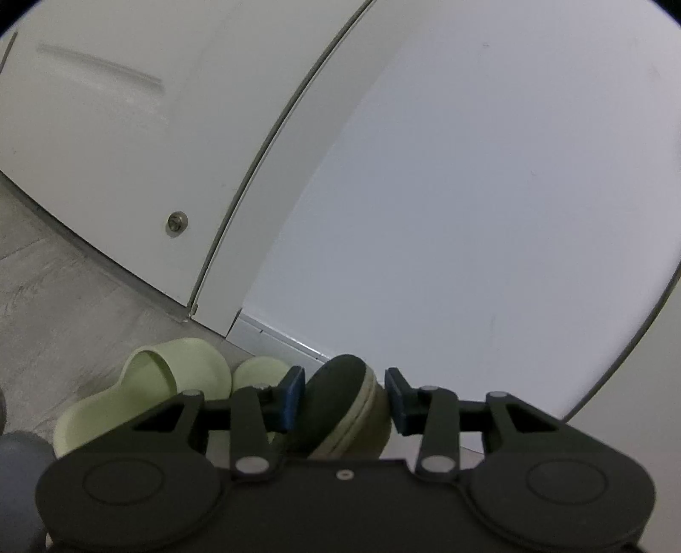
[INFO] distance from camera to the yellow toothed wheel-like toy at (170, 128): No yellow toothed wheel-like toy in view.
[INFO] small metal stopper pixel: (178, 221)
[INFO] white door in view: Yes.
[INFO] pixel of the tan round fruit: Not in the image.
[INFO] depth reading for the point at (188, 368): 30.6 cm.
